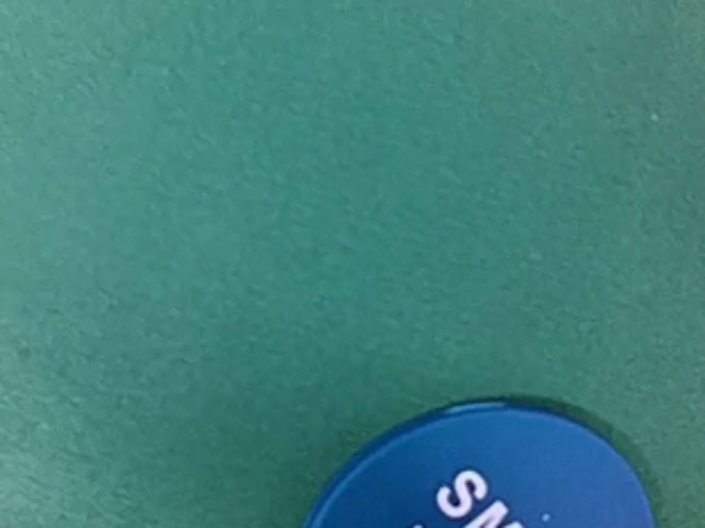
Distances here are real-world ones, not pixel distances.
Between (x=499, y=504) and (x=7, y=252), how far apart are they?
0.219 ft

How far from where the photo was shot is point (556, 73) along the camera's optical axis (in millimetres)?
91

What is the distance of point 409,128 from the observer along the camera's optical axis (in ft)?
0.294

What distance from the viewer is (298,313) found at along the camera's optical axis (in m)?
0.090

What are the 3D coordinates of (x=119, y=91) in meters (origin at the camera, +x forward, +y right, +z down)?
(0.086, -0.027, -0.020)

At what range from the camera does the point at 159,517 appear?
0.090 metres

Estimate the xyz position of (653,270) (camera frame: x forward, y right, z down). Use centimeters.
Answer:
(9.5, 3.9, 0.1)

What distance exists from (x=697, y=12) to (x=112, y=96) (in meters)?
0.076

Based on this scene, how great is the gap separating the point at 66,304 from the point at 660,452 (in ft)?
0.259

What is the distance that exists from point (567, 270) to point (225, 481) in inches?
1.95

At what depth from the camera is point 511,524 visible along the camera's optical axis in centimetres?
9.1

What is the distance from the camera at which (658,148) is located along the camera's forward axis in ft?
0.306

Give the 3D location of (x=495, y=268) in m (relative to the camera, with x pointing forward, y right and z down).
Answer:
(0.092, 0.017, 0.001)

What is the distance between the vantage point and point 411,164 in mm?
90

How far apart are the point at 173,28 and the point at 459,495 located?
0.214ft

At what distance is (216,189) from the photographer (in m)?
0.088

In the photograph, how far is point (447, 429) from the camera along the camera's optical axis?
3.55 inches

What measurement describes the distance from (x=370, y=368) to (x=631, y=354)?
34 mm
